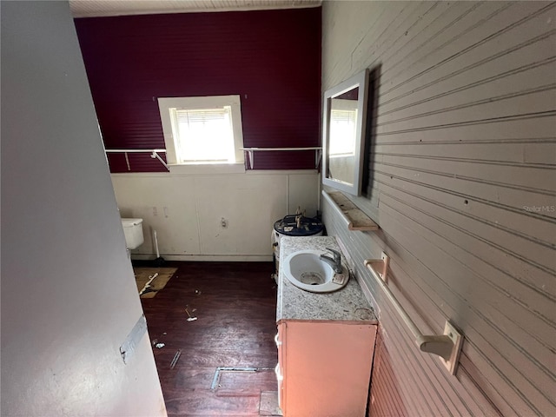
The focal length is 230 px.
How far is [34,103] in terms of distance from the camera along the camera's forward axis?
1.79 ft

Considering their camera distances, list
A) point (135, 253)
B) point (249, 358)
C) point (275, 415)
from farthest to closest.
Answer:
1. point (135, 253)
2. point (249, 358)
3. point (275, 415)

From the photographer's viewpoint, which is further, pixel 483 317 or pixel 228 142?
pixel 228 142

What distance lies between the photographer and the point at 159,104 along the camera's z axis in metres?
2.69

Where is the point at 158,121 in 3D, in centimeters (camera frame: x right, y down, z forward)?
(-145, -106, 276)

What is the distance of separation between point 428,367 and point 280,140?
2.49 m

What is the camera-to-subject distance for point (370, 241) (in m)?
1.20

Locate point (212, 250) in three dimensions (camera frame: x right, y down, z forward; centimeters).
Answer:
(-93, 60, 324)

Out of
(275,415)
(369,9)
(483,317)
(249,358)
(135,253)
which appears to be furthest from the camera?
(135,253)

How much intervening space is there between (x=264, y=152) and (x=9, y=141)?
244 cm

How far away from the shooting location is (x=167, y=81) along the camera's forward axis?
262 cm

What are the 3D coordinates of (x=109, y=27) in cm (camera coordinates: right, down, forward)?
(-184, -198, 249)

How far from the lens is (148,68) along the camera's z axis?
8.51 feet

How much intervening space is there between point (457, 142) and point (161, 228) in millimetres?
3399

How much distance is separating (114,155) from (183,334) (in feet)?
7.84

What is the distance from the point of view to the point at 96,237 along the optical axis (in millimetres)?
725

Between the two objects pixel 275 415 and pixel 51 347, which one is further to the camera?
pixel 275 415

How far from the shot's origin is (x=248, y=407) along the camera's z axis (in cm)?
150

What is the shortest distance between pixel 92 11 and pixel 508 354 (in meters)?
3.92

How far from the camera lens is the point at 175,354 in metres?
1.88

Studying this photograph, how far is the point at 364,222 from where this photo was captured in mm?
1130

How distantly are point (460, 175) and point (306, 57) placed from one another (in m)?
2.52

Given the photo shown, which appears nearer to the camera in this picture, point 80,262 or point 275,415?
point 80,262
